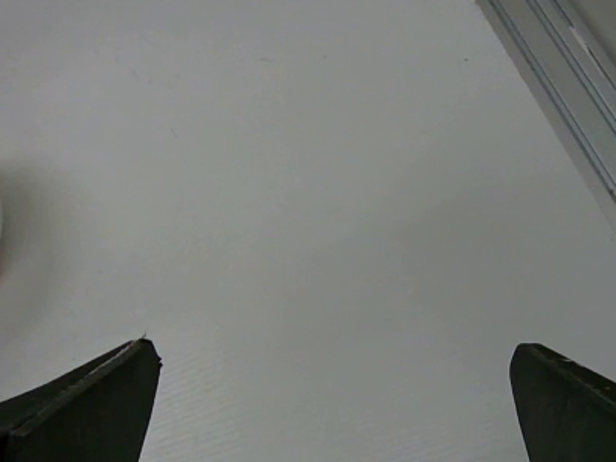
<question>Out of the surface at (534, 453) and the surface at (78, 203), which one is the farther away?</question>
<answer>the surface at (78, 203)</answer>
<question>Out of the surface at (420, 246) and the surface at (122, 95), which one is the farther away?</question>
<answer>the surface at (122, 95)</answer>
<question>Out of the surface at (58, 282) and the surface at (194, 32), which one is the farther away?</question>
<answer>the surface at (194, 32)</answer>
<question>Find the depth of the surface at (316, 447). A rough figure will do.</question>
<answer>335 millimeters</answer>
